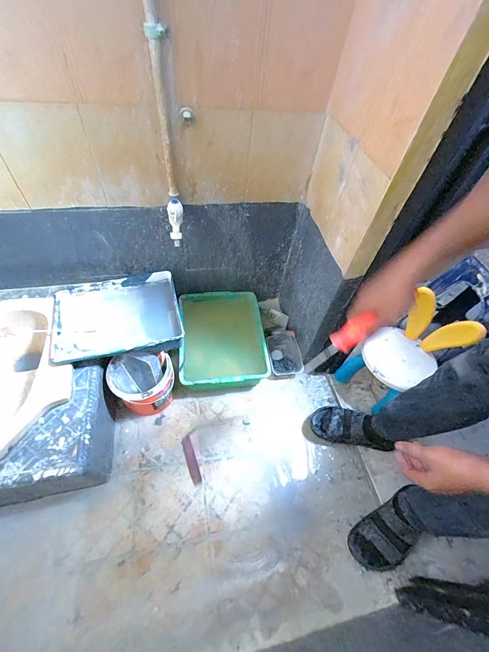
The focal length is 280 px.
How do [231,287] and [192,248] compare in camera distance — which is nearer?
[192,248]

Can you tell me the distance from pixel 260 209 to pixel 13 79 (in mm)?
648

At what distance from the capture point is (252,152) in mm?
817

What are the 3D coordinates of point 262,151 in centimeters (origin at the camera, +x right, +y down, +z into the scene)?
(5.2, -50.6, 82.3)

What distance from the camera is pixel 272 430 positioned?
3.276 ft

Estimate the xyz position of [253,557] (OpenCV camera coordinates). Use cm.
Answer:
(2.6, 64.3, 78.8)

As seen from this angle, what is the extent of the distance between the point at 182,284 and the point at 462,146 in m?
0.904

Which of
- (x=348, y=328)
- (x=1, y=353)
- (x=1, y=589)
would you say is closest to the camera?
(x=348, y=328)

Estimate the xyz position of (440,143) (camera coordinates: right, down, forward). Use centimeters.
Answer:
(33.8, -31.4, 48.9)

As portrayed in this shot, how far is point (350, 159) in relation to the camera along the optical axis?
668 mm

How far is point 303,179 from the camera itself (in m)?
0.894

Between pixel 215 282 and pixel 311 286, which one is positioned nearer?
pixel 311 286

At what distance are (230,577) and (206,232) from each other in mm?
1015

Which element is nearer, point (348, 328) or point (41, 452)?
point (348, 328)

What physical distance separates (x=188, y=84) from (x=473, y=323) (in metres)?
1.039

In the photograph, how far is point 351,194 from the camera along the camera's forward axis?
679mm

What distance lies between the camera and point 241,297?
1185 millimetres

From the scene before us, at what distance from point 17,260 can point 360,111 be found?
104.4 cm

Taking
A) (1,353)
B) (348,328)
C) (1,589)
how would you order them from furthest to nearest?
(1,353), (1,589), (348,328)

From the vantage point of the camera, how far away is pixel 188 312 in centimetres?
114.2

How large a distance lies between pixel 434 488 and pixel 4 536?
3.392 ft

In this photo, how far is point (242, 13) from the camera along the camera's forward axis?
1.870 feet

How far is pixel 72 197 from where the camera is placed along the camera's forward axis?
778mm
